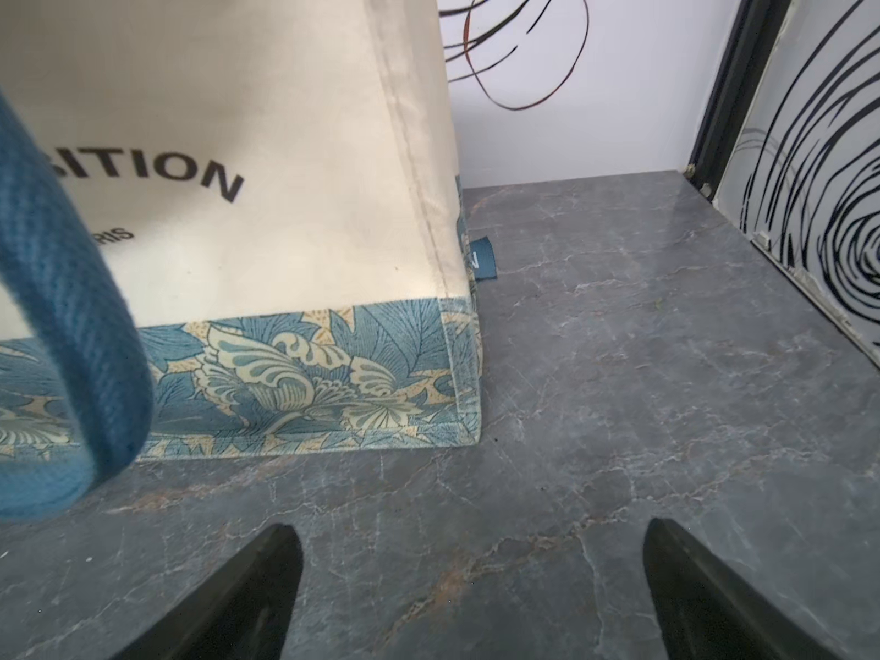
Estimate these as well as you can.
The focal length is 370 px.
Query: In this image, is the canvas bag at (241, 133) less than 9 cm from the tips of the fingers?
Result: no
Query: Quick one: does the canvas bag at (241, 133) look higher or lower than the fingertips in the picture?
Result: higher
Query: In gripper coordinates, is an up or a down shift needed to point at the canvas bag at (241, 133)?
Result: up
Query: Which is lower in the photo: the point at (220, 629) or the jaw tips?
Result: the point at (220, 629)
